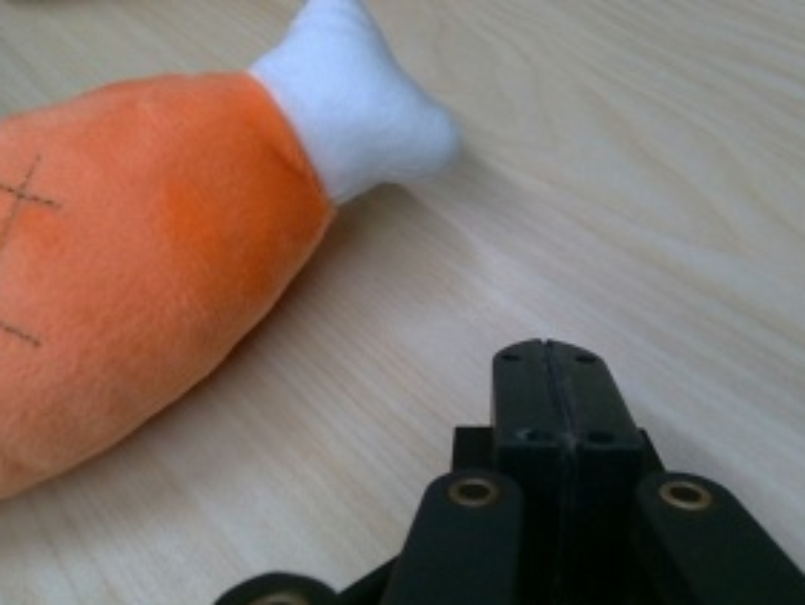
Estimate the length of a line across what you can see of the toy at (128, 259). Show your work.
Physical span ≈ 6.4 cm
Opposite edges: (52, 107), (191, 386)
Span in the image = sqrt((191 - 52)^2 + (386 - 107)^2) = 312 px
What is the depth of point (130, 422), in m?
0.13
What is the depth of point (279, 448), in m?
0.14
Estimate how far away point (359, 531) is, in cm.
13.2
